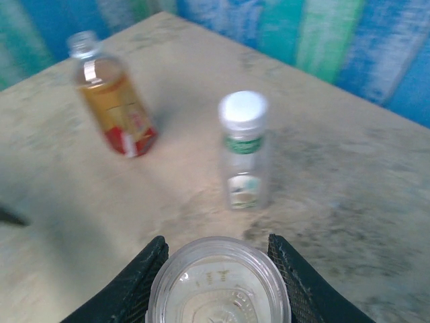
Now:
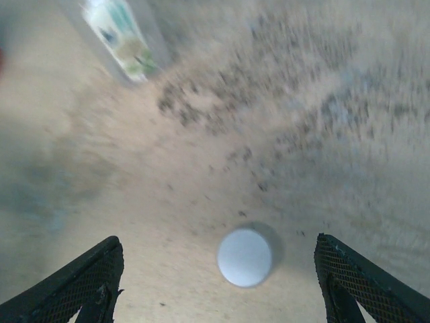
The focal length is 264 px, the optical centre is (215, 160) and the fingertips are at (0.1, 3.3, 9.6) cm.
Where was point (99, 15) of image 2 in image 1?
[237, 181]
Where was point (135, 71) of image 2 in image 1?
[239, 205]
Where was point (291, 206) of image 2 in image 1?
out of view
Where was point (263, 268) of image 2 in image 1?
out of view
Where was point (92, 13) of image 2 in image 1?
[234, 178]
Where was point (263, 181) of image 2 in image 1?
out of view
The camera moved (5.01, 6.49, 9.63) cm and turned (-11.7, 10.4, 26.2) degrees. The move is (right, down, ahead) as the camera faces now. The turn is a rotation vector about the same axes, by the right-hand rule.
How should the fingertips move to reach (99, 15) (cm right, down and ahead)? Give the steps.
Match in image 1: (237, 181)
Lens distortion: small
Without the rotation = (237, 181) rotated by (11.7, -10.4, -26.2) degrees = (185, 128)
Disparity in y = 128 - 15 = 113 px
Pixels from centre = 128 - 160 = -32 px
Depth = (focal length · move down - pixels from centre · move ahead) / disparity = (264 · 6.49 - (-32) · 9.63) / 113 = (1713.36 - (-308.16)) / 113 = 2021.52 / 113 = 17.9 cm
Right of the camera = (x - centre x) · depth / focal length = (99 - 215) · 17.9 / 264 = -7.9 cm
Down from the camera = (y - centre y) · depth / focal length = (15 - 160) · 17.9 / 264 = -9.8 cm
Offset = (right, down, depth) - fingertips = (-7.9, -9.8, 17.9) - (0.1, 3.3, 9.6) = (-8.0, -13.1, 8.3) cm
Between the fingers? no
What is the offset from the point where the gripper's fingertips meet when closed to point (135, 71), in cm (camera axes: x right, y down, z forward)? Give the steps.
Match in image 1: (239, 205)
Lens distortion: small
Without the rotation = (239, 205) rotated by (11.7, -10.4, -26.2) degrees = (198, 148)
Disparity in y = 148 - 71 = 77 px
Pixels from centre = 148 - 160 = -12 px
Depth = (focal length · move down - pixels from centre · move ahead) / disparity = (264 · 6.49 - (-12) · 9.63) / 77 = (1713.36 - (-115.56)) / 77 = 1828.92 / 77 = 23.8 cm
Right of the camera = (x - centre x) · depth / focal length = (135 - 215) · 23.8 / 264 = -7.2 cm
Down from the camera = (y - centre y) · depth / focal length = (71 - 160) · 23.8 / 264 = -8.0 cm
Offset = (right, down, depth) - fingertips = (-7.2, -8.0, 23.8) - (0.1, 3.3, 9.6) = (-7.3, -11.3, 14.2) cm
Between the fingers? no
